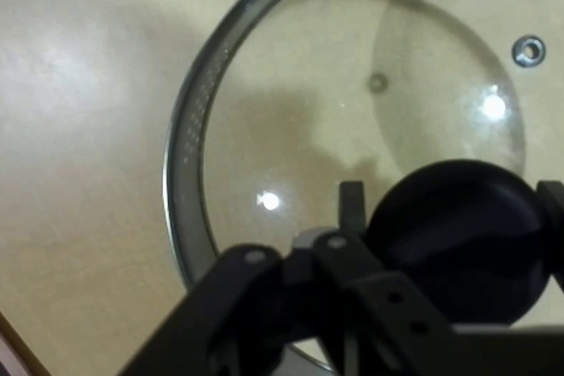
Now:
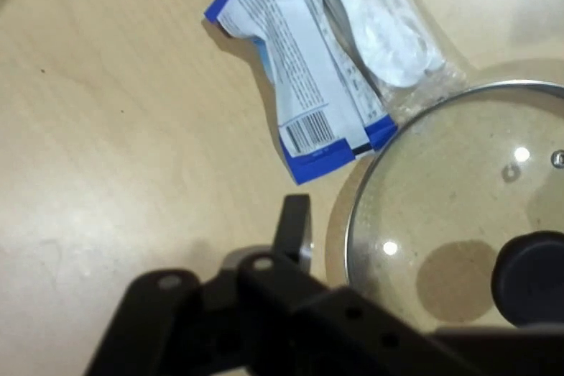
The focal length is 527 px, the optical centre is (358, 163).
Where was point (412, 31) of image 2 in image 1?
out of view
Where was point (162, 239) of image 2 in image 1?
[6, 20]
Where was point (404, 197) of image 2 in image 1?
[279, 38]
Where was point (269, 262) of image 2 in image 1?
on the gripper
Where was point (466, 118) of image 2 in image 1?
out of view
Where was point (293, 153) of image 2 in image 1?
out of view
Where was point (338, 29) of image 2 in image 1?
out of view
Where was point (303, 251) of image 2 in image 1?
on the gripper
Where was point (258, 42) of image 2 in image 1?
out of view
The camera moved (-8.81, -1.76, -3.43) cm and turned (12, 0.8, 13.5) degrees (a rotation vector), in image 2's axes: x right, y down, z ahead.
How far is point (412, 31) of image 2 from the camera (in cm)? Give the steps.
Same point in image 1: out of view, so can't triangulate
Depth ~ 31.8 cm
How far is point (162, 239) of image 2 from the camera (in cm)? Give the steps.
Same point in image 1: (6, 20)
Lens distortion: small
Without the rotation = (6, 20) rotated by (-12, -0.8, -13.5) degrees = (-9, 217)
Shift in x = -9 - 162 = -171 px
Pixels from centre = -9 - 358 = -367 px
Depth = (focal length * move right - pixels from centre * move ahead) / shift = (527 * (-8.81) - (-367) * (-3.43)) / (-171) = (-4642.87 - 1258.81) / (-171) = -5901.68 / (-171) = 34.5 cm
